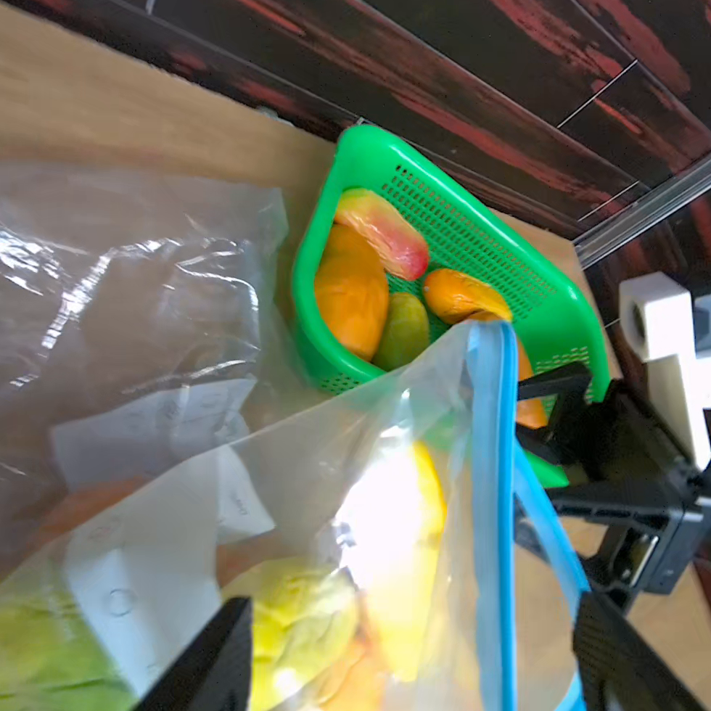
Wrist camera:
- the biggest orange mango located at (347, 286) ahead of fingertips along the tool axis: 31.1 centimeters.
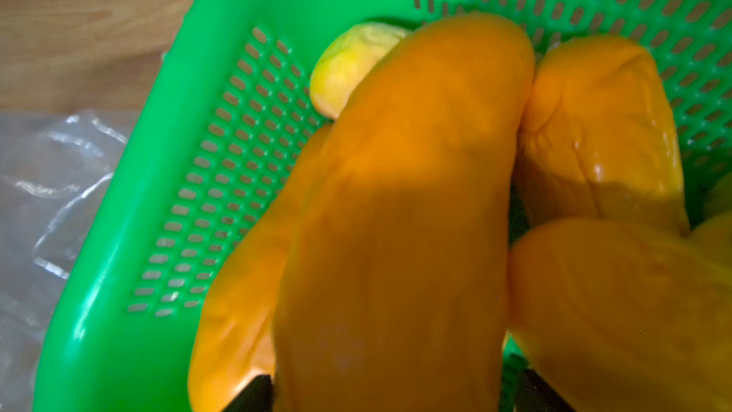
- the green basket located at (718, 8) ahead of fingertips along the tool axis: 6.0 centimeters.
